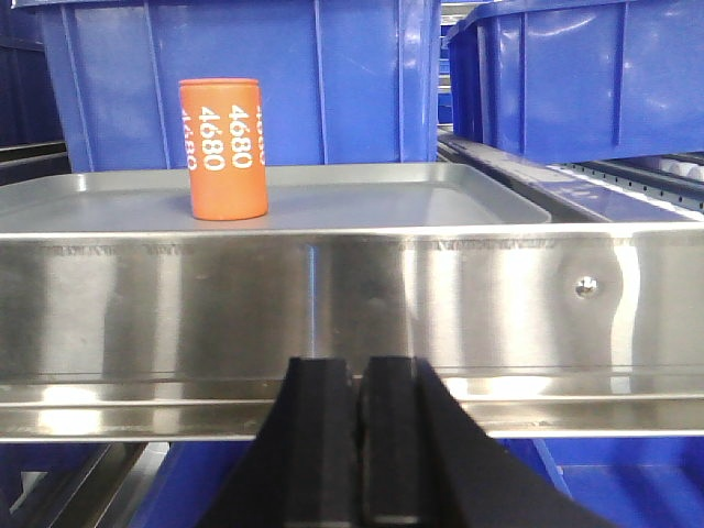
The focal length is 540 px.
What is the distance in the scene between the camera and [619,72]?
58.5 cm

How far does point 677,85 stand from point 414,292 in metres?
0.53

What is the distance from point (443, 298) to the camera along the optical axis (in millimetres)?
222

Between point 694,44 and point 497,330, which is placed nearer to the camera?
point 497,330

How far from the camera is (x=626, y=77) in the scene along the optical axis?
58.7 centimetres

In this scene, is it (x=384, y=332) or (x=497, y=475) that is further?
(x=384, y=332)

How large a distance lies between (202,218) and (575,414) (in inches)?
8.92

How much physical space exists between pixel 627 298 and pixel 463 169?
23.5cm

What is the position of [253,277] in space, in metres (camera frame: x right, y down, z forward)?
(-0.040, 0.013, 0.221)

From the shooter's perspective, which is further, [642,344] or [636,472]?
[636,472]

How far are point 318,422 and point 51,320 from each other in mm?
183

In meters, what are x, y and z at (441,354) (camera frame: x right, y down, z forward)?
(0.037, 0.046, 0.229)

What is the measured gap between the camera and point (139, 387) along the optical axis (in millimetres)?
231

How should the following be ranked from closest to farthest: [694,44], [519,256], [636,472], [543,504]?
[543,504]
[519,256]
[694,44]
[636,472]

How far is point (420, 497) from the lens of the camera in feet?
0.25

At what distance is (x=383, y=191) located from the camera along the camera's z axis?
42.4 centimetres

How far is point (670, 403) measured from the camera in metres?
0.23

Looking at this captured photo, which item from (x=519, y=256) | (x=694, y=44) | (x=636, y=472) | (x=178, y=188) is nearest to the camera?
(x=519, y=256)

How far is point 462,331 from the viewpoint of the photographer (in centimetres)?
22.5

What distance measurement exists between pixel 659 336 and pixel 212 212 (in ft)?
0.78

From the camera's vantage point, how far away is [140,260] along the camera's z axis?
221 millimetres

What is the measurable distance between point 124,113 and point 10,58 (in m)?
0.45

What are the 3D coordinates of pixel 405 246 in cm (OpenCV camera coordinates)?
(2.1, 0.0, 21.8)
